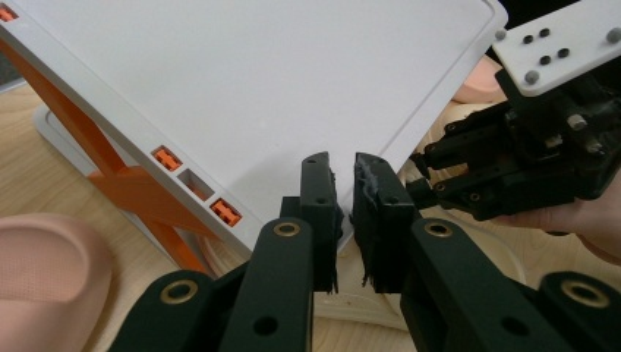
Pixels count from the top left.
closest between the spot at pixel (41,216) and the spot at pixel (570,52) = spot at pixel (570,52)
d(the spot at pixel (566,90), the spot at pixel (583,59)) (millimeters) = 17
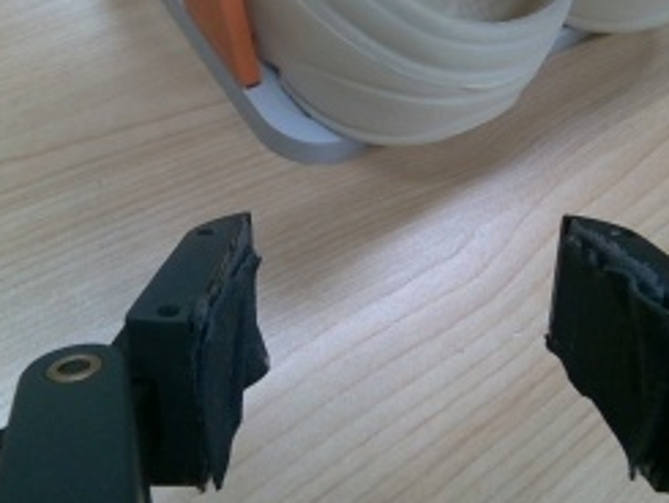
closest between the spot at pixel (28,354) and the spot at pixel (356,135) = spot at pixel (28,354)
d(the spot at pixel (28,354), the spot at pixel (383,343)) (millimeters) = 98
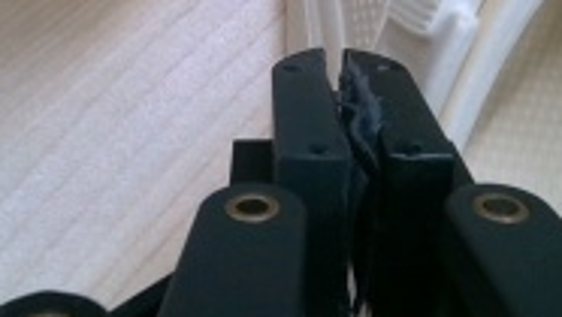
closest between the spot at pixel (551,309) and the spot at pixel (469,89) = spot at pixel (551,309)
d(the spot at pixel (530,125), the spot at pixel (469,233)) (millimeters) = 129
